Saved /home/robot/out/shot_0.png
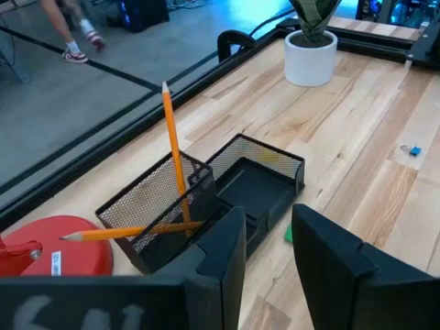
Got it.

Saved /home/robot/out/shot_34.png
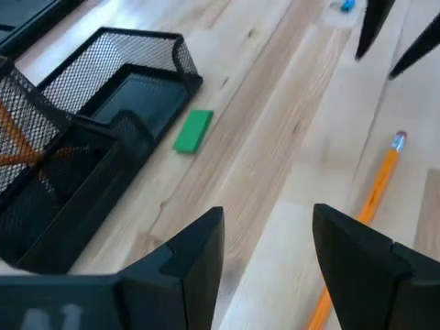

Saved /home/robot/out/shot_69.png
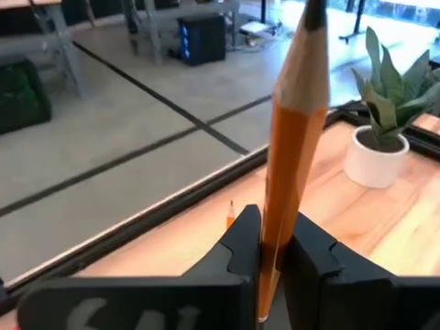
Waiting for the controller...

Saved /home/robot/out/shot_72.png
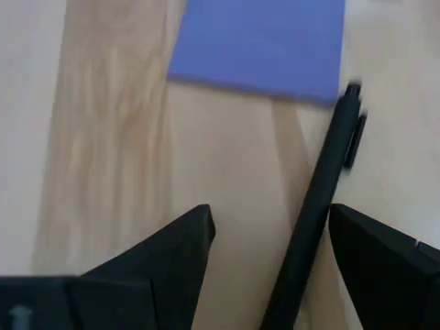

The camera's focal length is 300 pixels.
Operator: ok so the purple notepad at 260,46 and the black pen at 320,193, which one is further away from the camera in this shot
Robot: The purple notepad
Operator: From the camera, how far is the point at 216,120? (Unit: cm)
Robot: About 12.6 cm
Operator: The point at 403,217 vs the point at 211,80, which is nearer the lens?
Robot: The point at 403,217
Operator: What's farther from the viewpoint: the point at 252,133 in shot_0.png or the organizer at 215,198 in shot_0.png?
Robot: The point at 252,133 in shot_0.png
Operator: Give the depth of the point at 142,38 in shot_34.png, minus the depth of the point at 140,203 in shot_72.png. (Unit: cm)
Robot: 16.3 cm
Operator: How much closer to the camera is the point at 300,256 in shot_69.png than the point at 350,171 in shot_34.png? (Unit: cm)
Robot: 13.4 cm
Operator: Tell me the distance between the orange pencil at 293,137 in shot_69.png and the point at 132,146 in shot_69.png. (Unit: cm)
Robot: About 216.6 cm
